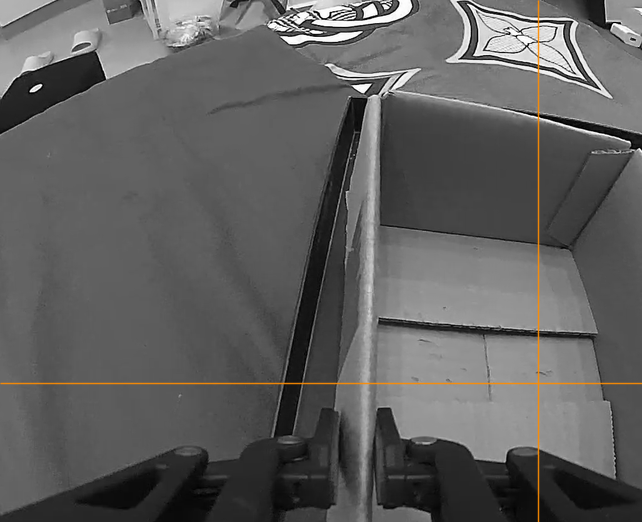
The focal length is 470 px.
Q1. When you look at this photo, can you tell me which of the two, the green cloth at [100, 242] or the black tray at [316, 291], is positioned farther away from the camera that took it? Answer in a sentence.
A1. Seen from the camera, of the green cloth at [100, 242] and the black tray at [316, 291] the further one is the green cloth.

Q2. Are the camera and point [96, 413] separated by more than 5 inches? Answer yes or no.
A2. yes

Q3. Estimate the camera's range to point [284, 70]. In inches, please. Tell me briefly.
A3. The camera is separated from point [284, 70] by 16.8 inches.

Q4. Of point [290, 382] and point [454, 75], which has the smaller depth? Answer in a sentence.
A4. Weighing point [290, 382] against point [454, 75] for camera distance, the nearer is point [290, 382].

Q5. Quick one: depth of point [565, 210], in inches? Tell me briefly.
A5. The range from the camera to point [565, 210] is 9.1 inches.

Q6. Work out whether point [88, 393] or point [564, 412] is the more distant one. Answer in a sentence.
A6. Of point [88, 393] and point [564, 412], the camera is farther from point [88, 393].

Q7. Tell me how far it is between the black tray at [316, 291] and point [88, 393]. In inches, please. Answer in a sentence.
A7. Measured point to point, the black tray at [316, 291] and point [88, 393] are 5.8 inches apart.

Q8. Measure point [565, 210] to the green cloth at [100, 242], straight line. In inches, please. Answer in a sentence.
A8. A string stretched from point [565, 210] to the green cloth at [100, 242] would measure 12.0 inches.

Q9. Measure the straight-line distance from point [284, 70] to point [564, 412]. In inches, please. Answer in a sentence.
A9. The segment joining point [284, 70] and point [564, 412] has a length of 15.0 inches.

